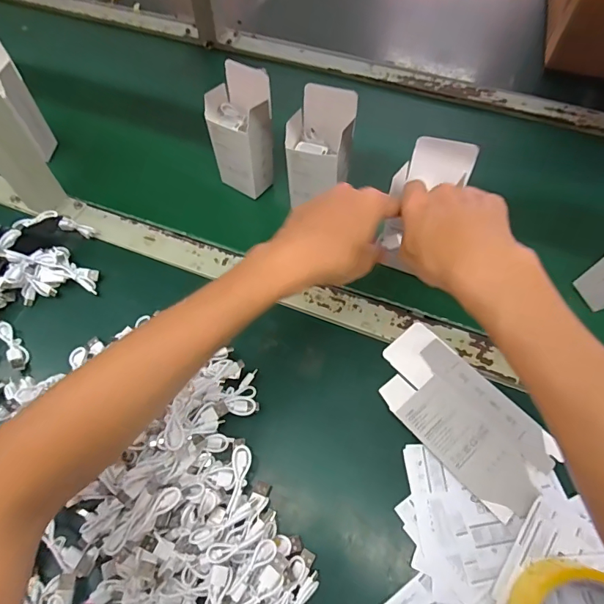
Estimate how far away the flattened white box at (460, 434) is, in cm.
42.5
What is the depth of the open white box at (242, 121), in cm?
54.2
